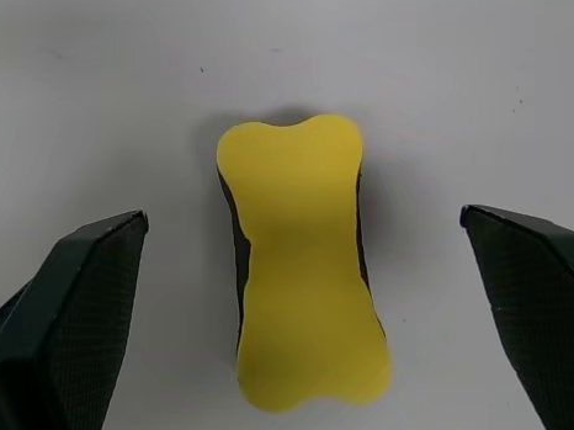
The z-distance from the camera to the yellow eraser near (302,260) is 11.4 cm.
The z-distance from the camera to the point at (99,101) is 13.4 cm.
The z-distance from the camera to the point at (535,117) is 14.6 cm.
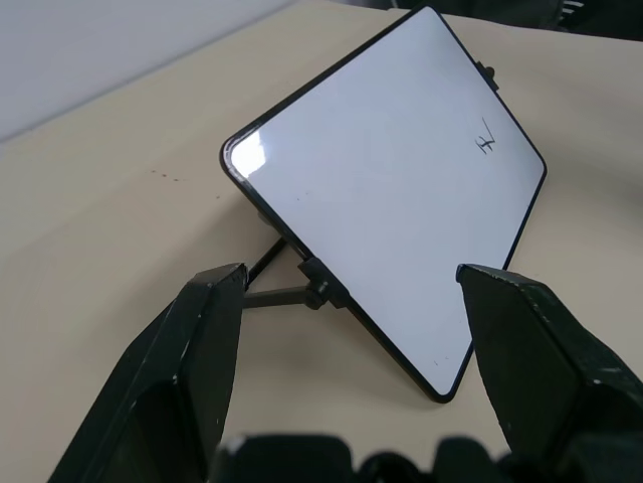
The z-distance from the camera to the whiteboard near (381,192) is 24.6 cm.
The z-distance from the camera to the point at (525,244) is 30.9 cm.
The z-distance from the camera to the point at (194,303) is 7.2 cm.
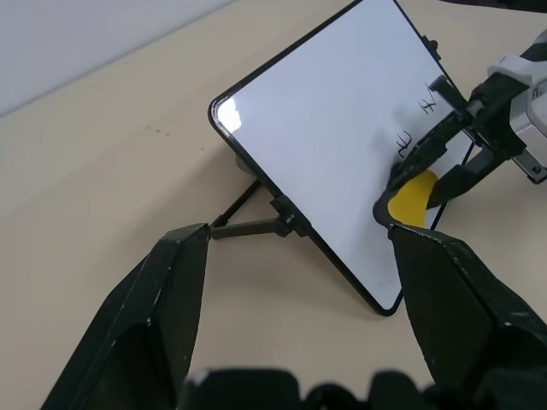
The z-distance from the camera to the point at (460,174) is 25.9 cm.
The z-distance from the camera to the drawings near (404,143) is 29.1 cm.
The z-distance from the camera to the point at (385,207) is 25.5 cm.
